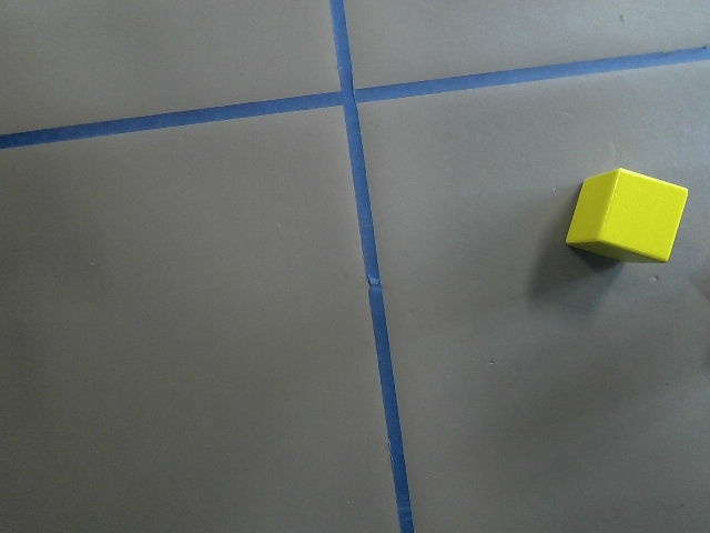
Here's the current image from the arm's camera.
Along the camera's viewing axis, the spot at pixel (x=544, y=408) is 37.6 cm out.
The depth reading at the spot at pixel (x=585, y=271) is 37.5 cm.
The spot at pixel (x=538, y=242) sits 37.4 cm from the camera.
